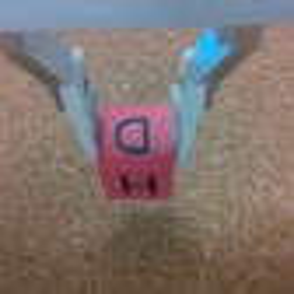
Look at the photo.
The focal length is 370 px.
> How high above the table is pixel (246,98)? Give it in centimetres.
Pixel (246,98) is 0.0 centimetres above the table.
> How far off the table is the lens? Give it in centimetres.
The camera is 22.6 centimetres above the table.
